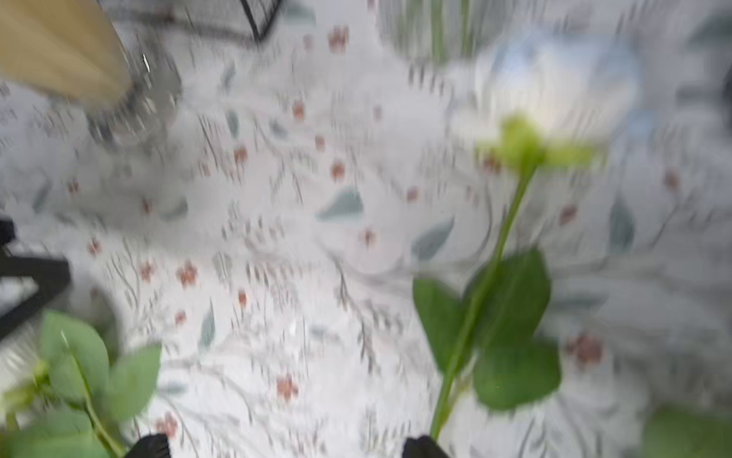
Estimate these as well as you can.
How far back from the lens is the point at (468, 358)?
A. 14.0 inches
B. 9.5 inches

B

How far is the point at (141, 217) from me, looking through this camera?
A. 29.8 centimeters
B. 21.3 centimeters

A

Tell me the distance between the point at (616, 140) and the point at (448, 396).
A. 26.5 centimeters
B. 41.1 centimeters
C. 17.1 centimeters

C

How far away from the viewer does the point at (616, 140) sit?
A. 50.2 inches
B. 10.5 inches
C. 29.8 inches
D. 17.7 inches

B

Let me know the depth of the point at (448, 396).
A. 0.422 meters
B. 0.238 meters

B

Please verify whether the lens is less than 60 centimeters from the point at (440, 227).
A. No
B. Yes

B

